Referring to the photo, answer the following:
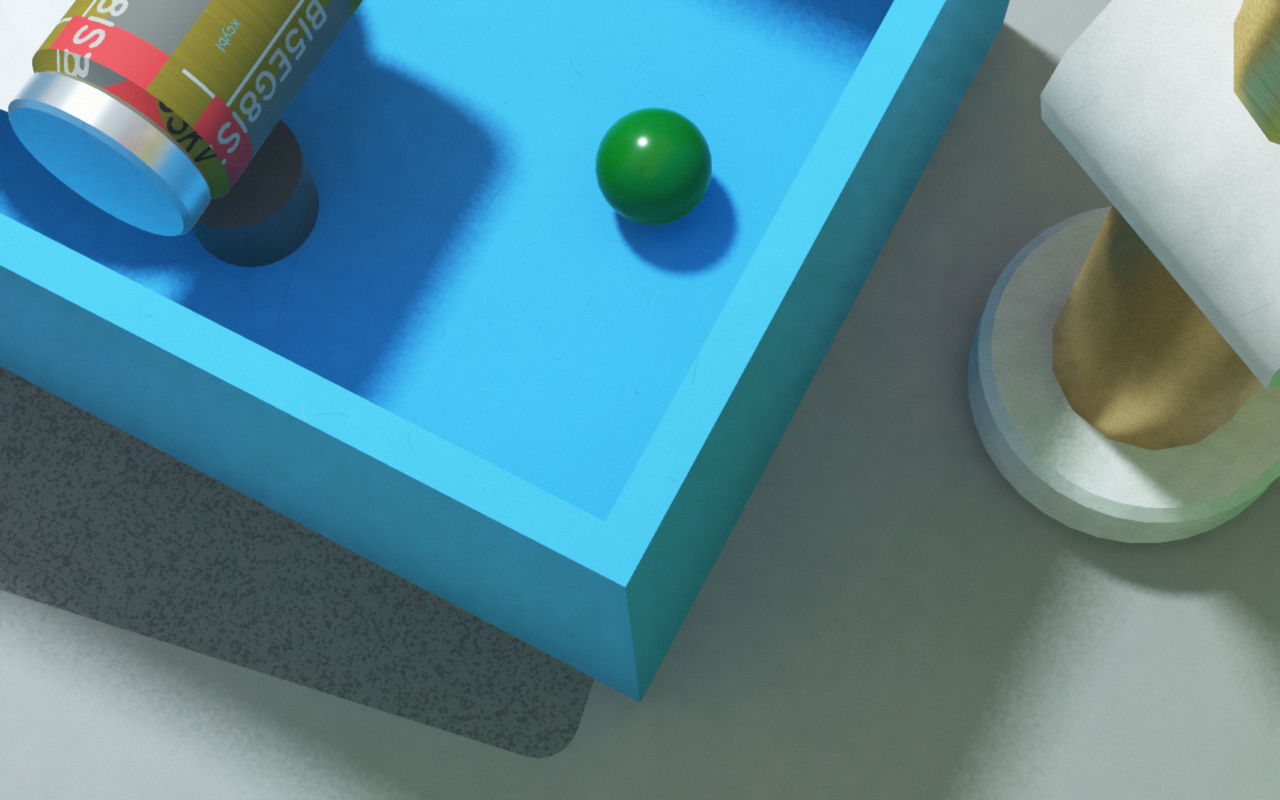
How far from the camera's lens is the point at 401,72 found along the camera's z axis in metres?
0.760

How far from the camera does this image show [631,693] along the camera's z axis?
673 mm

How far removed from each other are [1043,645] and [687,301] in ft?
0.583

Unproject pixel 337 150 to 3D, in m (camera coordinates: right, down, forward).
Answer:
(-0.115, -0.095, 0.750)

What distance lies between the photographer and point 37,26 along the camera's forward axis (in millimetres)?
720

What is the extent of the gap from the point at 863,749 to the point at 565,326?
0.187 meters

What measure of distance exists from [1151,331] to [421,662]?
0.274 m

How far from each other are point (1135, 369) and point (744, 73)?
216 millimetres

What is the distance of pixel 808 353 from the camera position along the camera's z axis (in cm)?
66.7

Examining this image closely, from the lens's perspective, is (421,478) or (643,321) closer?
(421,478)

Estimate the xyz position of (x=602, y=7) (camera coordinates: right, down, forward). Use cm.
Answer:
(-1.5, -15.3, 76.7)

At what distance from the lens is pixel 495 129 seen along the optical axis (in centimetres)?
75.1

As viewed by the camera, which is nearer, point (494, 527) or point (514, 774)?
point (494, 527)

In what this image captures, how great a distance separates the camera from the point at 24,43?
0.716 m

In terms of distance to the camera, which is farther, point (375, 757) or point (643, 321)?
point (643, 321)

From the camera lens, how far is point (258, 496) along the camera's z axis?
2.286 ft

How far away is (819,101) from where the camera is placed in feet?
2.467

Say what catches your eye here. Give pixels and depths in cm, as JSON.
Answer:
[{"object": "jar", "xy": [167, 97], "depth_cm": 61.3}]
